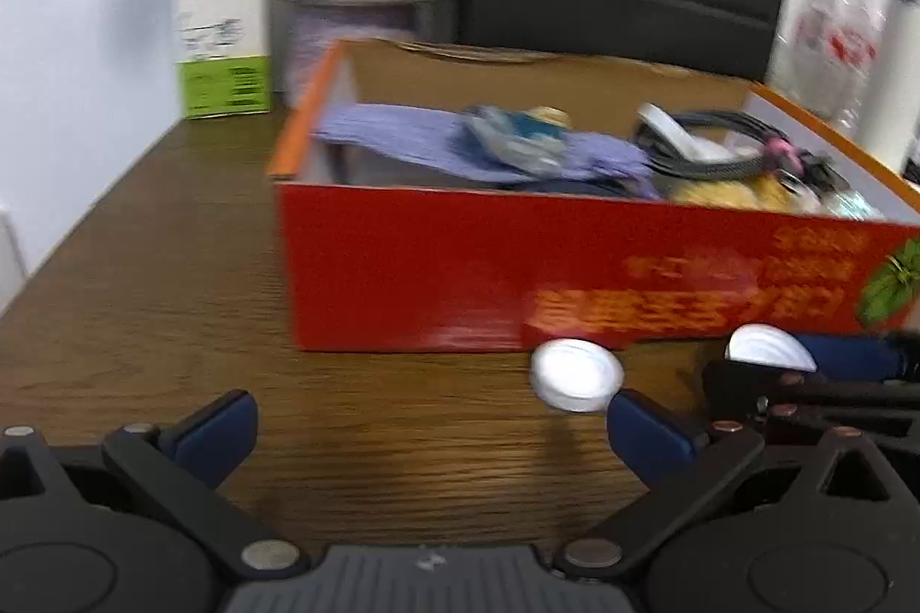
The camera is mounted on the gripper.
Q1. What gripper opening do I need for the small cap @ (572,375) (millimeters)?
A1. approximately 33 millimeters

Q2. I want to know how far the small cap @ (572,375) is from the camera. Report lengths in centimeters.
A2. approximately 19 centimeters

